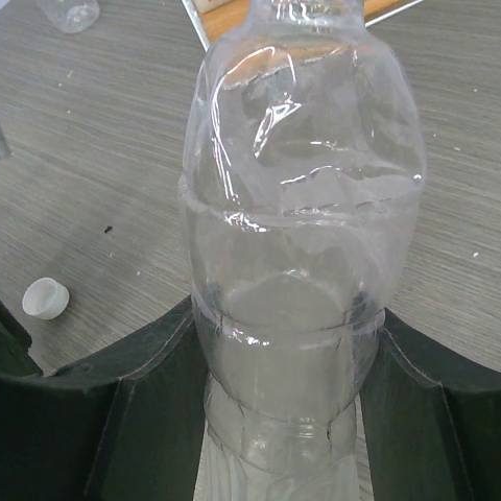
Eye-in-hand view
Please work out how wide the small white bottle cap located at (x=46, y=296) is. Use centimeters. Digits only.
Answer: 3.3
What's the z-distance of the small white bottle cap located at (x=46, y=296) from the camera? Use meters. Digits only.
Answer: 0.317
